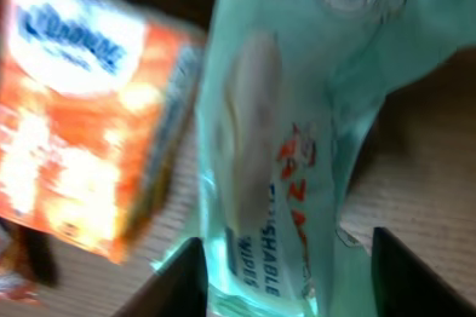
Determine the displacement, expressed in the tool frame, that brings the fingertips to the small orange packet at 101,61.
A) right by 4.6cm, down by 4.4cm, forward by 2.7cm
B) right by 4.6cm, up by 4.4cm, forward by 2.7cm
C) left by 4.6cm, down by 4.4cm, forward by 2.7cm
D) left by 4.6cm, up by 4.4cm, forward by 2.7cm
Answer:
D
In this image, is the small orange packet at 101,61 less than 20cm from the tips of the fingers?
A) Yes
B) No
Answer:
A
